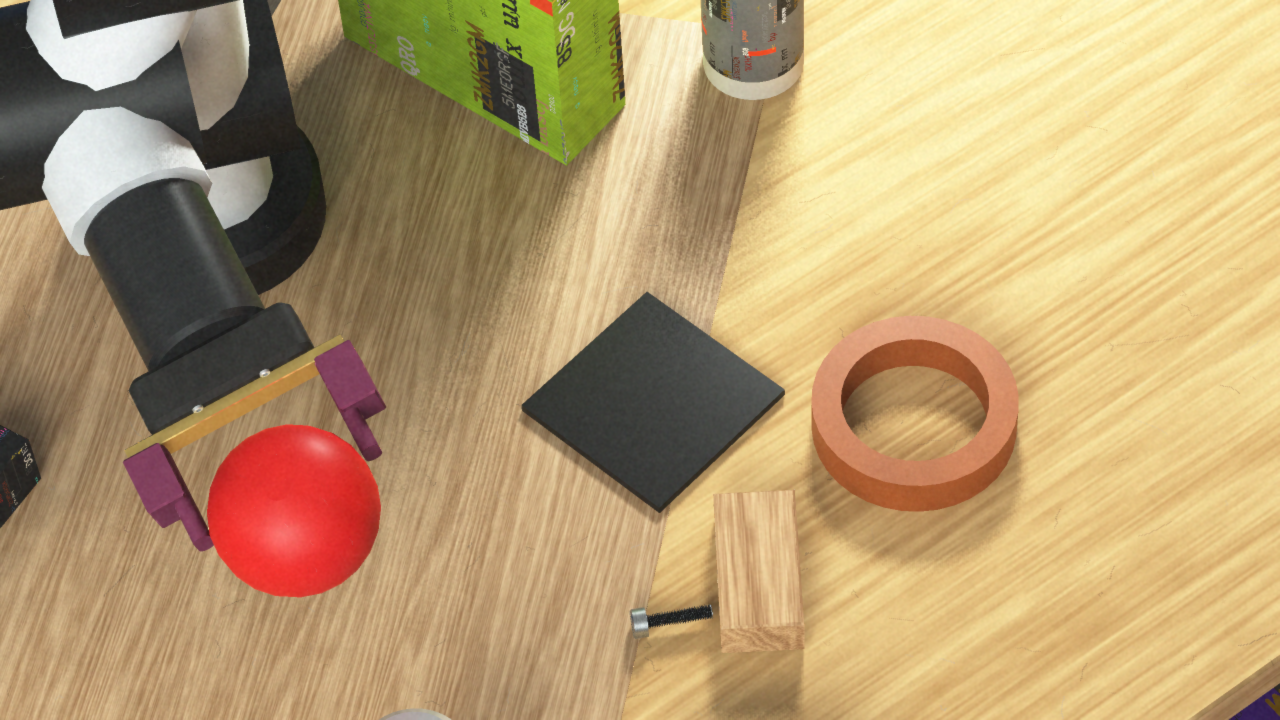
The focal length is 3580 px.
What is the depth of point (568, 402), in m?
1.864
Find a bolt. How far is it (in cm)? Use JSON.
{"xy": [665, 618], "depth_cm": 178.0}
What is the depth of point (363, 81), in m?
2.003
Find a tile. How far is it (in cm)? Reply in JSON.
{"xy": [653, 401], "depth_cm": 186.2}
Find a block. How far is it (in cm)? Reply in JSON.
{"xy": [758, 571], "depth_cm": 177.6}
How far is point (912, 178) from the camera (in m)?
1.948
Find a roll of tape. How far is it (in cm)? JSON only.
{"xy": [907, 476], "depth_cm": 180.7}
